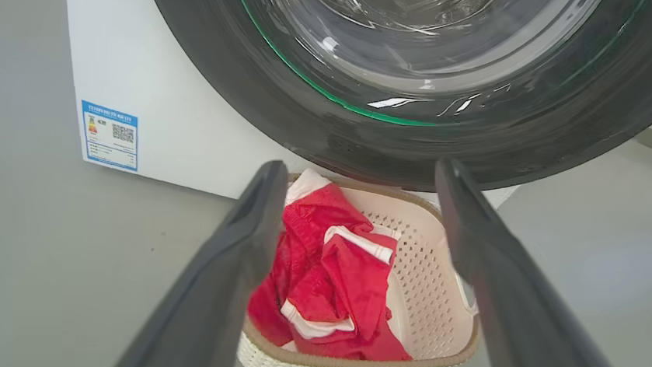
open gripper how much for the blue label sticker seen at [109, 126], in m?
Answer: 0.069 m
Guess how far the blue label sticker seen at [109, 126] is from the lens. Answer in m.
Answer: 0.474 m
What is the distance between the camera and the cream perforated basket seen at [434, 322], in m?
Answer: 0.530 m
